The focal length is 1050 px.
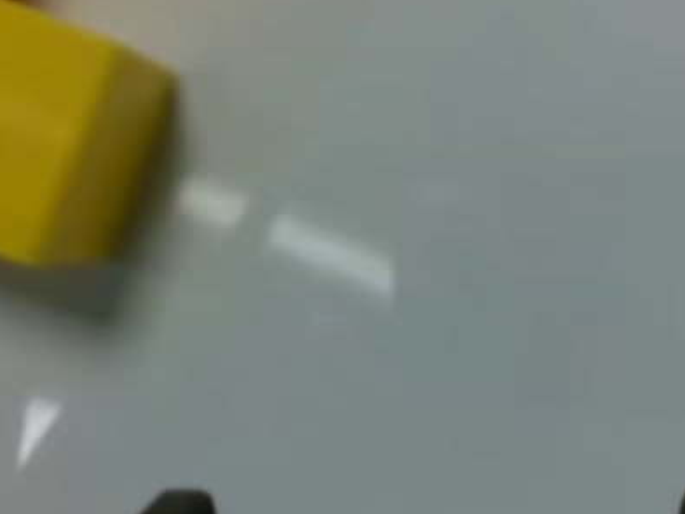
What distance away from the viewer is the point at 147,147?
0.248 metres

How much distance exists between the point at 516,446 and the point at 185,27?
126mm

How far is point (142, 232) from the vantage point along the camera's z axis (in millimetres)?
250

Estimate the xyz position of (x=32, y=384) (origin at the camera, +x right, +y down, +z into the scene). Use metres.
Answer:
(-0.072, 0.030, 0.249)

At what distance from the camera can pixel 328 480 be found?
0.809 feet

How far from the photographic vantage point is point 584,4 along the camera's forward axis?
0.816 ft

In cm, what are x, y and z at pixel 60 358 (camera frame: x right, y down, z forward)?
(-6.6, 2.4, 24.9)

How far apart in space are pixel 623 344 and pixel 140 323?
0.114 m

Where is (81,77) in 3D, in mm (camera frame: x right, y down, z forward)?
(-50, -34, 207)

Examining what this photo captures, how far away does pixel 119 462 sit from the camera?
0.248 metres

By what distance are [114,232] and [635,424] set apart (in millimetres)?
130

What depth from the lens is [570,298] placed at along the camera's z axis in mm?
246

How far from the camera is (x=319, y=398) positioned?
0.247 meters

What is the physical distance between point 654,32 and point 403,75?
0.197ft

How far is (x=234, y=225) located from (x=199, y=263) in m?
0.012

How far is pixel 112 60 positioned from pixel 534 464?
0.130m

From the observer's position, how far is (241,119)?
0.822 feet

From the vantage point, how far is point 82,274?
25.0 cm
